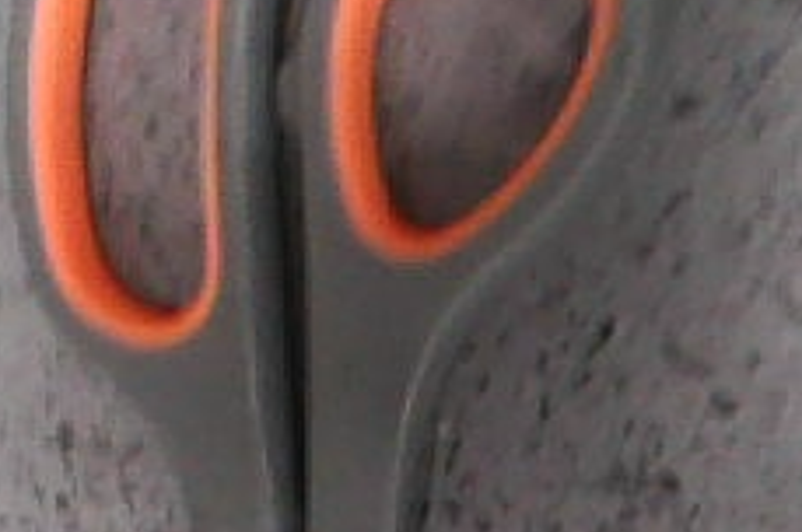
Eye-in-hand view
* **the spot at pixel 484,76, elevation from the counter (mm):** 0
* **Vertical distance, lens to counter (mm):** 195
